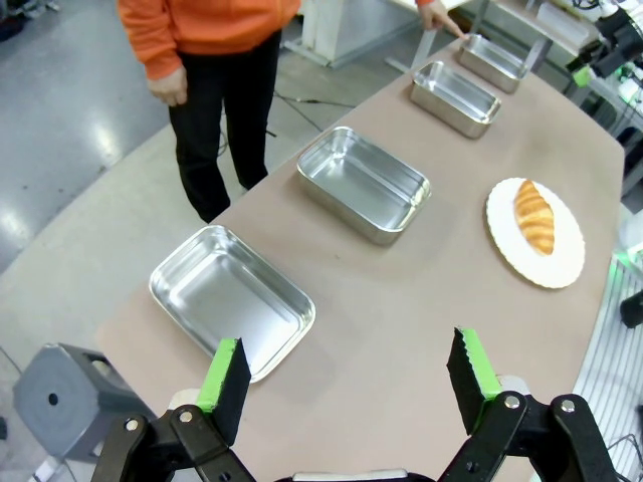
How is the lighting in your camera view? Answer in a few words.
Bright, slightly washed out

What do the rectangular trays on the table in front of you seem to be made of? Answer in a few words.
Shiny metal, likely stainless steel

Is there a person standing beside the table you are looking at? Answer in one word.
Yes

Range to the plate located at (565,252)? In cm, please. Round it.
The plate located at (565,252) sits about 56 centimeters away.

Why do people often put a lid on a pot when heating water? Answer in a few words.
To make it boil faster

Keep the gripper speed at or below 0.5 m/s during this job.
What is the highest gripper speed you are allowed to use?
The highest allowed gripper speed is 0.5 m/s.

